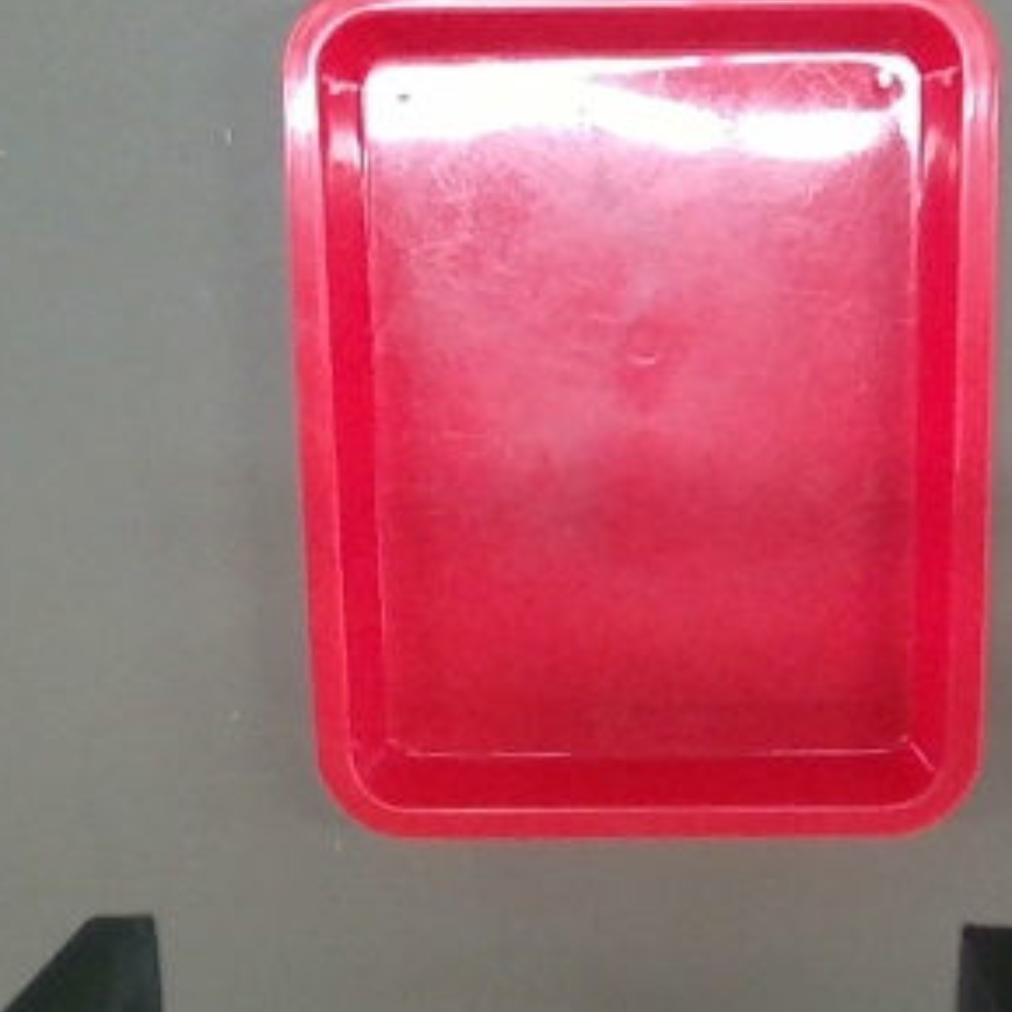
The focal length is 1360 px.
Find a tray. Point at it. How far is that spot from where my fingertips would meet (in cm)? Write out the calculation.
Where the fingertips would meet: at (574, 957), depth ≈ 16.4 cm
Tray: at (642, 239), depth ≈ 53.4 cm
Forward = object depth - fingertip depth = 53.4 - 16.4 = 37.0 cm
Right of the fingertips ≈ 0.2 cm
Down from the fingertips ≈ -14.8 cm
Straight-line distance = sqrt(forward^2 + right^2 + down^2) = sqrt(37.0^2 + 0.2^2 + (-14.8)^2) = 39.9 cm
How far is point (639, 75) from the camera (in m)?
0.524
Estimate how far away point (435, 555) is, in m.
0.554
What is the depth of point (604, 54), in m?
0.522
